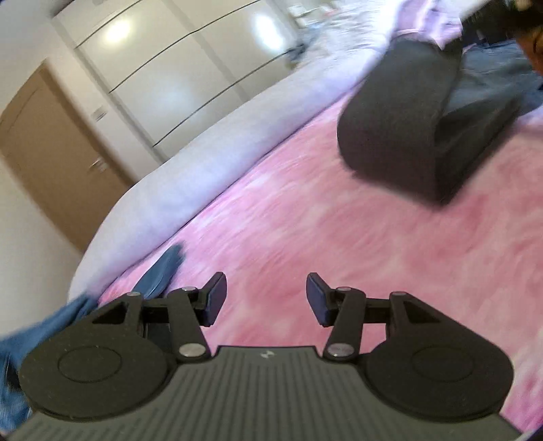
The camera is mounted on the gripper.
Quick one: depth of the spot at x=226, y=353?
6.1 cm
the spot at x=193, y=212 further than 30 cm from cam
yes
Looking at this photo, is the spot at x=267, y=181 or the spot at x=218, y=146 farther from where the picture was taken?
the spot at x=218, y=146
Of the spot at x=111, y=37 and the spot at x=339, y=64, which sits deeper in the scene?
the spot at x=111, y=37
i need the depth for the spot at x=298, y=91
71.7 cm
The spot at x=298, y=91 and the spot at x=218, y=146: distance?
30.3 cm
I'm wondering how far the spot at x=226, y=353 is from the spot at x=111, y=37.
235.3 cm
How far apart are the spot at x=267, y=181 and the spot at x=339, y=64 in real space, point to point?
54.5 cm
